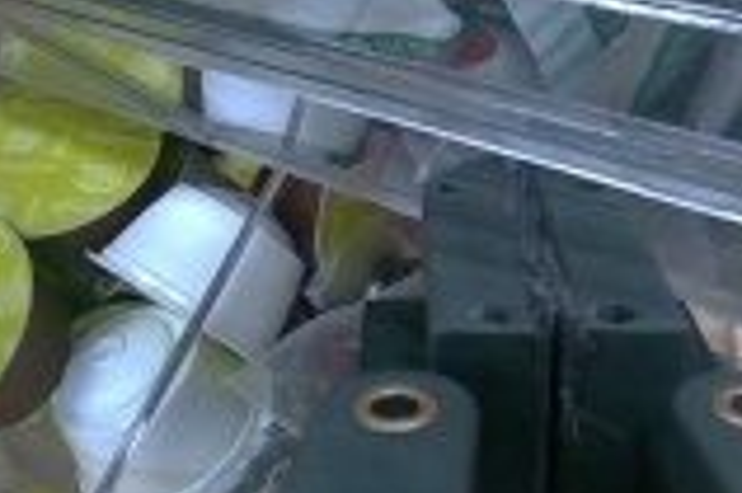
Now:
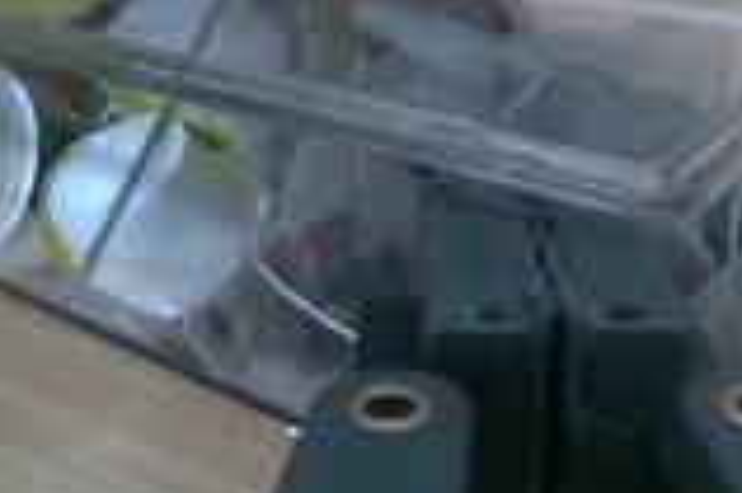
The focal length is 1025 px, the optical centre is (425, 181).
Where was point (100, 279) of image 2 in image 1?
out of view
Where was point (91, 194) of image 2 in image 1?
[100, 405]
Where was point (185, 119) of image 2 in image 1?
[198, 333]
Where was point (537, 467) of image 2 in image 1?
on the gripper
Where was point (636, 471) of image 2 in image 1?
on the gripper
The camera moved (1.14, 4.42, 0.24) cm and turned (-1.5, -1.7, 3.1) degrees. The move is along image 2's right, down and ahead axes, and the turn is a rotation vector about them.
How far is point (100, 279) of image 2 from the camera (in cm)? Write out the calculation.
Match in image 1: out of view, so can't triangulate
Estimated depth ~ 20.5 cm
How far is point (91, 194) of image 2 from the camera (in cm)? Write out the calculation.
Match in image 1: (100, 405)
Lens distortion: small
Corrected for the turn = (100, 405) rotated by (1.5, 1.7, -3.1) degrees = (146, 391)
Parallax in y = 391 - 194 = 197 px
Pixels from centre = 391 - 181 = 210 px
Depth = (focal length * move down - pixels from centre * move ahead) / parallax = (1025 * 4.42 - 210 * 0.24) / 197 = (4530.5 - 50.4) / 197 = 4480.1 / 197 = 22.7 cm
